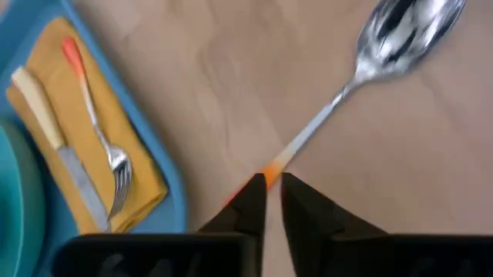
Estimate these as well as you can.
gap fingertips the spoon at (370, 61) ... 0.099 metres
